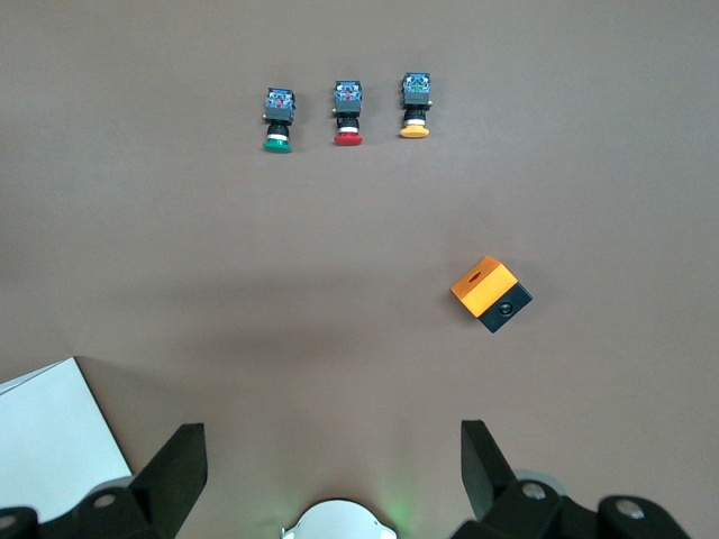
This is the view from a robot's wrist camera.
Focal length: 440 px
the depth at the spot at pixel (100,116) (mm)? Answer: 607mm
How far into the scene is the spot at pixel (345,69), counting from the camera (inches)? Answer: 23.3in
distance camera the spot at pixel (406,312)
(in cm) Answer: 64.9cm
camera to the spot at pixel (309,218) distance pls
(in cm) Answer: 62.8cm
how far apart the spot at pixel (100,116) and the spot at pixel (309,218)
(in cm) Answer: 32.6cm
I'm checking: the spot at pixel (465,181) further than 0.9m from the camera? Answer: no
